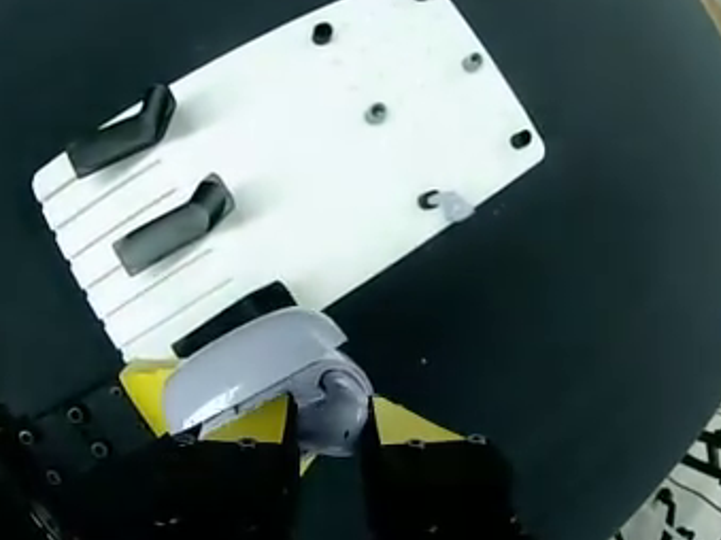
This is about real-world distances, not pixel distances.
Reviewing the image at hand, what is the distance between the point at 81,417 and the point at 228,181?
0.546 ft

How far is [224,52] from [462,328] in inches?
9.07

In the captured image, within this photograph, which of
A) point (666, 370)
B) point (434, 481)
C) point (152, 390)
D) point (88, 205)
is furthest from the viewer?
point (666, 370)

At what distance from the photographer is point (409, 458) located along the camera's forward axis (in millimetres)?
88

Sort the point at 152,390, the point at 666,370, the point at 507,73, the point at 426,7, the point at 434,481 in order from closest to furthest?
the point at 434,481, the point at 152,390, the point at 426,7, the point at 507,73, the point at 666,370

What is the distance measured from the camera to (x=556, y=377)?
0.301 metres

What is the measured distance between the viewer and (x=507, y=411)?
293 mm

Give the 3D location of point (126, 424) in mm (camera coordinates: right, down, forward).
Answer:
(-61, 43, 103)

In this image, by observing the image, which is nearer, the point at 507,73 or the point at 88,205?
the point at 88,205

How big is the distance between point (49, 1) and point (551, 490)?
526 millimetres

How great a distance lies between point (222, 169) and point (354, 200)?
78mm

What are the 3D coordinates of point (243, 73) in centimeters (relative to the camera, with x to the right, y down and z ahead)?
(-6.8, -11.5, 23.9)

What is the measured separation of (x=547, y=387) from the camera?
300mm

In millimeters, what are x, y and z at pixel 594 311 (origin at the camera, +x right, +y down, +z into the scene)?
(177, 34, 307)

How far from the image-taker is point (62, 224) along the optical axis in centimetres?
21.9

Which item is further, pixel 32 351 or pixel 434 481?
pixel 32 351

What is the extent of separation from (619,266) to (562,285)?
0.063 meters

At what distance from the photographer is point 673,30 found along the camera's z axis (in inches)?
13.16

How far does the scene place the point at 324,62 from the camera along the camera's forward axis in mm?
249

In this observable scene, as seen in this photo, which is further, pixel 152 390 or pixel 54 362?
pixel 54 362

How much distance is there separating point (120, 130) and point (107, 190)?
0.128ft

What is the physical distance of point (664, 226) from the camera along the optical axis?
0.326 metres

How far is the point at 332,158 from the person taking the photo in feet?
0.827
